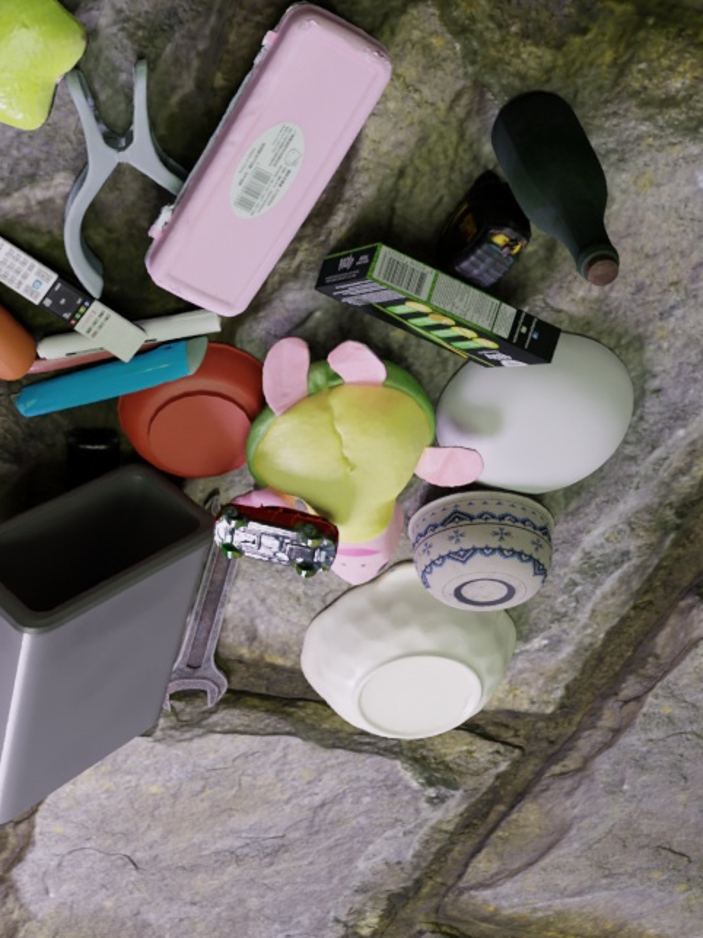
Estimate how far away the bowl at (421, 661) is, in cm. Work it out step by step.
Edge pixels: (318, 612), (489, 701)
Actual size across the line of sight ≈ 16.7 cm
Apparent size = √((489 − 318)² + (701 − 612)²) = 193 px
Focal length ≈ 1340 px
Distance from the camera = focal length × actual size / apparent size = 1340 × 16.7 / 193 = 115.9 cm
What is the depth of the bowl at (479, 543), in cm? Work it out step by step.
Edge pixels: (411, 550), (552, 550)
Actual size across the line of sight ≈ 11.1 cm
Apparent size = 552 − 411 = 141 px
Distance from the camera = focal length × actual size / apparent size = 1340 × 11.1 / 141 = 105.5 cm
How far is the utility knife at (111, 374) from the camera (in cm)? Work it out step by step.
Edge pixels: (16, 408), (205, 351)
Actual size across the line of sight ≈ 14.3 cm
Apparent size = √((205 − 16)² + (408 − 351)²) = 197 px
Distance from the camera = focal length × actual size / apparent size = 1340 × 14.3 / 197 = 97.3 cm
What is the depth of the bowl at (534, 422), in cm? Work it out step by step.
Edge pixels: (435, 412), (634, 412)
Actual size across the line of sight ≈ 14.9 cm
Apparent size = 634 − 435 = 199 px
Distance from the camera = focal length × actual size / apparent size = 1340 × 14.9 / 199 = 100.3 cm
